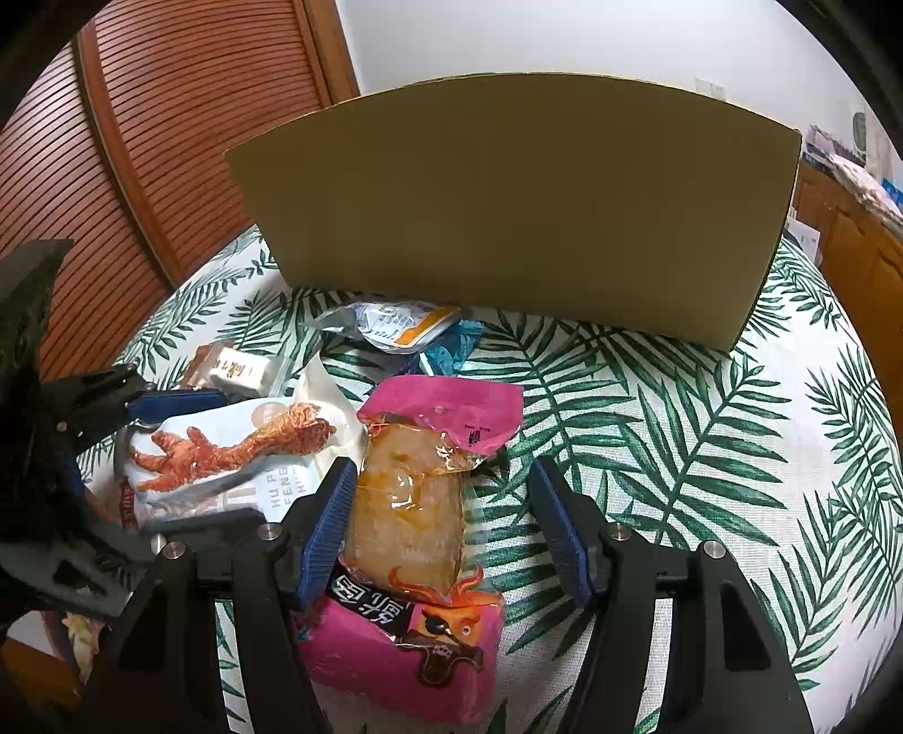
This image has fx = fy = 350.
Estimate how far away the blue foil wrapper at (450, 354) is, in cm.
15.8
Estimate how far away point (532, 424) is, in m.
0.139
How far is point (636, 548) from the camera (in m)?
0.067
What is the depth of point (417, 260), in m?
0.184
